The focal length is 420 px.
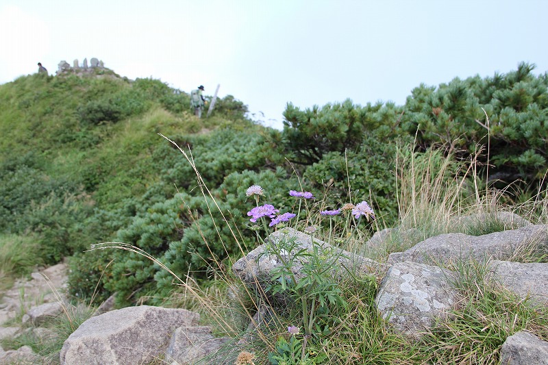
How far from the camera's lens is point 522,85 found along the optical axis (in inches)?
242

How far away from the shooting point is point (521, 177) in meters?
5.69

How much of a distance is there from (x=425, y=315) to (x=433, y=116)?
4.55m

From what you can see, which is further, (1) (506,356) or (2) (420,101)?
(2) (420,101)

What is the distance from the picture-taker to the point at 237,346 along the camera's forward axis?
2.45 m

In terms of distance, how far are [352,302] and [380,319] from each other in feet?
0.67

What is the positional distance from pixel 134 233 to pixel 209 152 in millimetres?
3480

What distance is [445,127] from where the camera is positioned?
18.8 feet

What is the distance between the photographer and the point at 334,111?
5.68 meters

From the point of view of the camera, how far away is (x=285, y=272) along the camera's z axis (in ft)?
6.90

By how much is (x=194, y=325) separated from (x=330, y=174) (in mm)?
2507

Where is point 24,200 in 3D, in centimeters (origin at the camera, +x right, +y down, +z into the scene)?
(-597, 43, 1014)

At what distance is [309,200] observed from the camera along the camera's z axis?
463cm

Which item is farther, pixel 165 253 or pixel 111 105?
pixel 111 105

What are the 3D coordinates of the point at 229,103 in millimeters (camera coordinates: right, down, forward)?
(-1813, -3182, 17141)

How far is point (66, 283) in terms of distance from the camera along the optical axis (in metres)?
6.70

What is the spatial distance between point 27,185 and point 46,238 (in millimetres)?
3462

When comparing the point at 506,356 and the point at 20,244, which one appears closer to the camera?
the point at 506,356

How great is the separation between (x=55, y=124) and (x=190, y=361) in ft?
51.9

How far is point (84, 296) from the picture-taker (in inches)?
216

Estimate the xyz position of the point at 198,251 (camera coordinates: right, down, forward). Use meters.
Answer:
(-0.80, 0.74, 4.51)

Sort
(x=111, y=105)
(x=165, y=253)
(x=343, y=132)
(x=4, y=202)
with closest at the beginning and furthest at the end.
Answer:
(x=165, y=253), (x=343, y=132), (x=4, y=202), (x=111, y=105)

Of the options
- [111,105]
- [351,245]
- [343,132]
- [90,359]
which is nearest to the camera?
[90,359]
